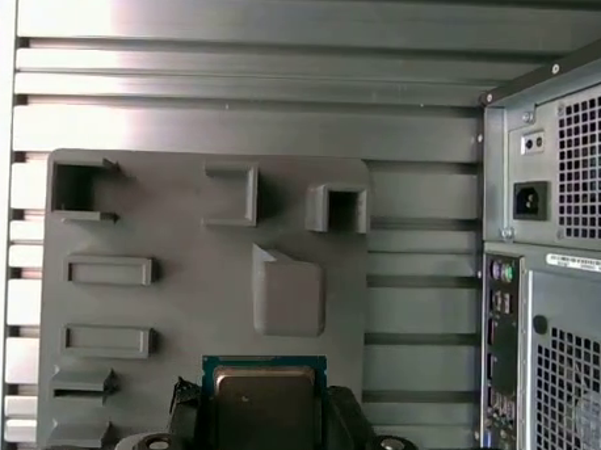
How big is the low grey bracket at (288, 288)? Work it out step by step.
True span ~ 3.2 cm
Edges: (288, 256), (288, 335)
Span in pixels = 335 - 256 = 79 px
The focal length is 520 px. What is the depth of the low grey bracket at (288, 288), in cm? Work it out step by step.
Depth = focal length * true span / span in pixels = 520 * 3.2 / 79 = 21.1 cm
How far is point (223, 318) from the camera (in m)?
0.349
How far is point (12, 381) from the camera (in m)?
0.352
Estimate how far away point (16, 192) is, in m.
0.355
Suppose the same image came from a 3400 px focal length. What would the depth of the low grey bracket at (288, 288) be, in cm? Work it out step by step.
Depth = focal length * true span / span in pixels = 3400 * 3.2 / 79 = 137.7 cm
